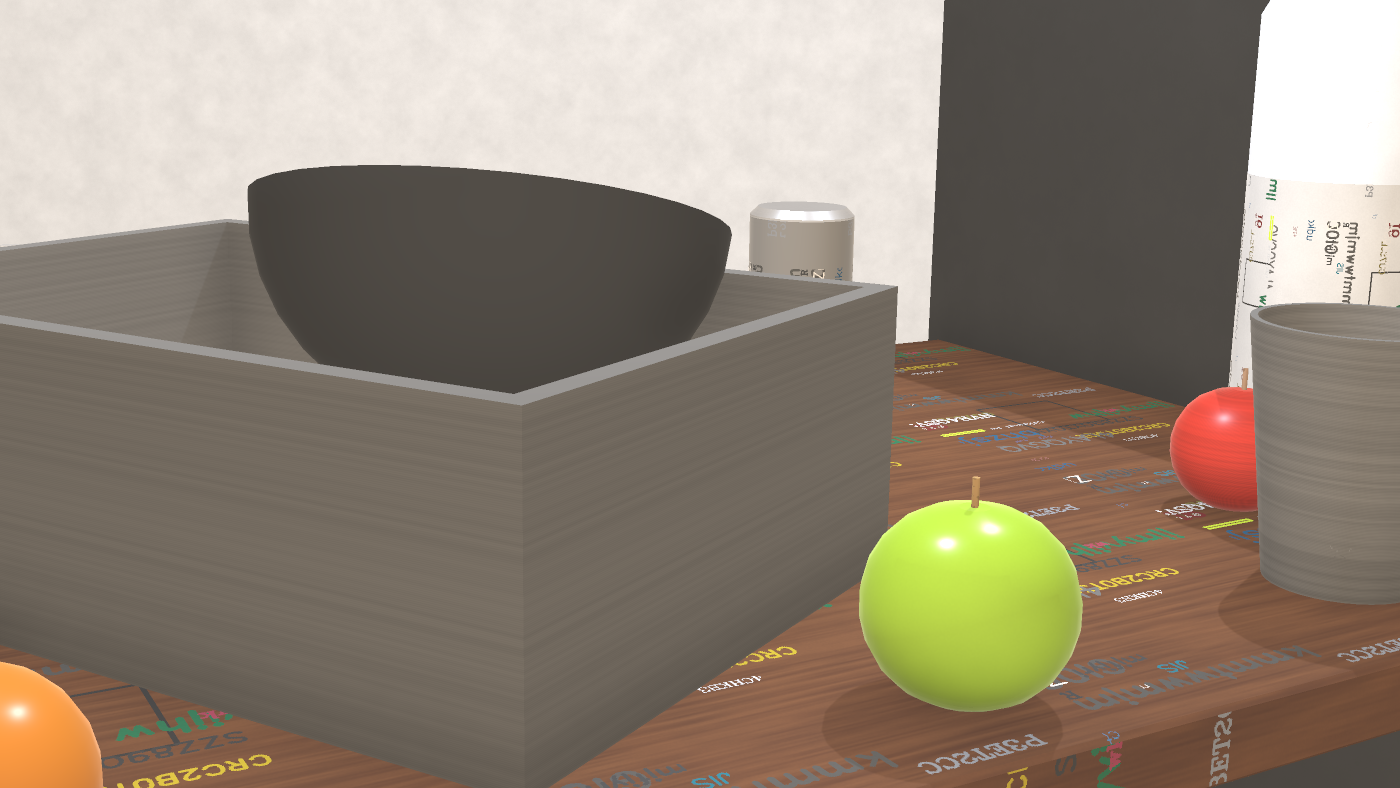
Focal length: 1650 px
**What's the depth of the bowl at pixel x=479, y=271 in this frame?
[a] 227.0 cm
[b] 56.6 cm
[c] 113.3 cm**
b

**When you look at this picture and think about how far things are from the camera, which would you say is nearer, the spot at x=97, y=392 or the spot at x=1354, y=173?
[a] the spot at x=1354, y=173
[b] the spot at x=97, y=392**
b

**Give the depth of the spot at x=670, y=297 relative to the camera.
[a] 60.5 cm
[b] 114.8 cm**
a

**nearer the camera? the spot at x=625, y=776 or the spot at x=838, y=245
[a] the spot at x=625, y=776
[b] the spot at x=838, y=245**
a

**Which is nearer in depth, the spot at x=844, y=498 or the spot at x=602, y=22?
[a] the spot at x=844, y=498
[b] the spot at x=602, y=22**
a

